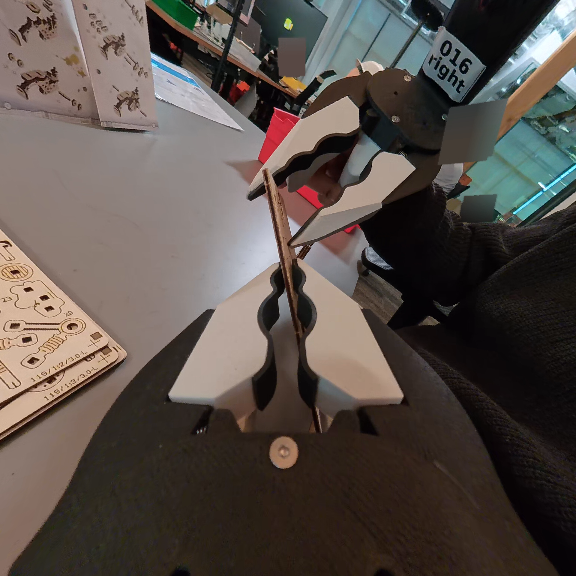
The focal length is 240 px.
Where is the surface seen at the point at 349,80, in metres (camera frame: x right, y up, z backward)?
(0.043, 0.147, -0.170)

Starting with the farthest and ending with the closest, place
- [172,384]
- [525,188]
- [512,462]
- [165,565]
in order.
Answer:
[525,188] → [512,462] → [172,384] → [165,565]

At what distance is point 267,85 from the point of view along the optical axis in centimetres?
336.1

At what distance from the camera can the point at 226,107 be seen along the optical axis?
2.322ft

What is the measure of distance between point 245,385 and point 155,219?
0.237 metres

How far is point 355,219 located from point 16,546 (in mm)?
212

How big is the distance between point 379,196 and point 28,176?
27.7 centimetres

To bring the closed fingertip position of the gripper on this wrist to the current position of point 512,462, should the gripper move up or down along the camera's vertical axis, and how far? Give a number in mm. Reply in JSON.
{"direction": "down", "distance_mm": 132}

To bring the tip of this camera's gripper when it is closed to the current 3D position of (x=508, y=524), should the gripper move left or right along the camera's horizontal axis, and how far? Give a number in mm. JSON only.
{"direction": "right", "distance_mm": 40}

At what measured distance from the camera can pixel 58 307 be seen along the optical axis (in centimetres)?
13.8

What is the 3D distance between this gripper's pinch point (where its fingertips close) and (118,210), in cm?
18.5

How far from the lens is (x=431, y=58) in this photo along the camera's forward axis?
0.166m

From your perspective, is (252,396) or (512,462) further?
(512,462)

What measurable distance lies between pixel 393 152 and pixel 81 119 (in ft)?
1.145

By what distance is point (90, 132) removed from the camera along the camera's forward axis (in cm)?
28.1

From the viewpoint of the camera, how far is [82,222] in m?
0.197

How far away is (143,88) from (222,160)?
14.0 centimetres

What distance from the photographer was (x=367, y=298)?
207.2 centimetres

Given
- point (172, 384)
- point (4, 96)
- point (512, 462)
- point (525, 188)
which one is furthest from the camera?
point (525, 188)

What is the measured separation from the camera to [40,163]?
213mm

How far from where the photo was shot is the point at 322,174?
216mm

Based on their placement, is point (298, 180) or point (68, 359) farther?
point (298, 180)

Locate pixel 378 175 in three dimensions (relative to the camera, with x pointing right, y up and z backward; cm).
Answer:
(5.9, 7.3, -15.8)

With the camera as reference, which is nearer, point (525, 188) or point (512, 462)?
point (512, 462)

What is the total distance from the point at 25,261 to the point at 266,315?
0.157m

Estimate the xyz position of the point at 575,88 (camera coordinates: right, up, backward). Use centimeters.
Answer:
(326.9, 226.3, -274.8)

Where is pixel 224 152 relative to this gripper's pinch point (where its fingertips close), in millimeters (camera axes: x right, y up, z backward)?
(-122, 247, -314)
